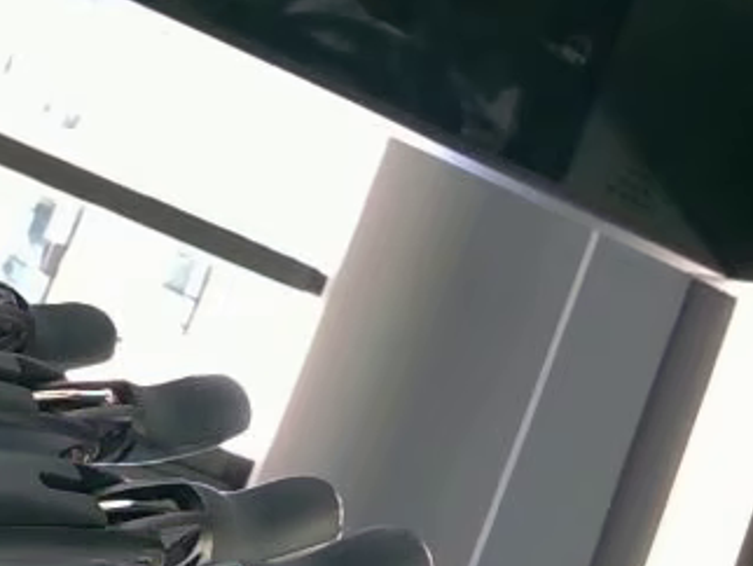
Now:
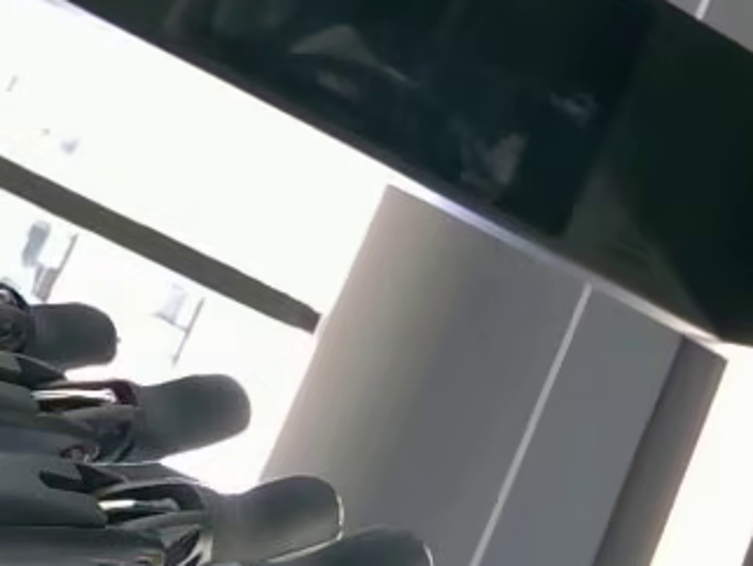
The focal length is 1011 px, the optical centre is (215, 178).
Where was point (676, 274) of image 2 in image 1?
[682, 215]
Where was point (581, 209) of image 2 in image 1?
[582, 153]
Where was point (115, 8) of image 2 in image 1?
out of view
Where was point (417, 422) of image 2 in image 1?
[430, 378]
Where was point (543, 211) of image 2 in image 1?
[546, 158]
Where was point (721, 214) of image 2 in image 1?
[724, 152]
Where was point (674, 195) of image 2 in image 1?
[677, 135]
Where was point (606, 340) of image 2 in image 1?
[615, 288]
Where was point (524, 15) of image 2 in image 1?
out of view
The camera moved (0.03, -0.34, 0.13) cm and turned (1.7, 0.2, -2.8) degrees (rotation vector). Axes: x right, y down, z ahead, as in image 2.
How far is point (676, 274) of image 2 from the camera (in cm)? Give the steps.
Same point in image 1: (682, 215)
Lens distortion: small
Without the rotation = (682, 215) rotated by (-1.7, -0.2, 2.8) degrees = (675, 268)
Shift in y = 268 - 274 = -6 px, too small to triangulate
Depth ≈ 49.6 cm
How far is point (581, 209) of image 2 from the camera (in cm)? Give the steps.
Same point in image 1: (582, 153)
Lens distortion: small
Without the rotation = (582, 153) rotated by (-1.7, -0.2, 2.8) degrees = (578, 201)
Shift in y = 201 - 209 = -8 px, too small to triangulate
Depth ≈ 48.7 cm
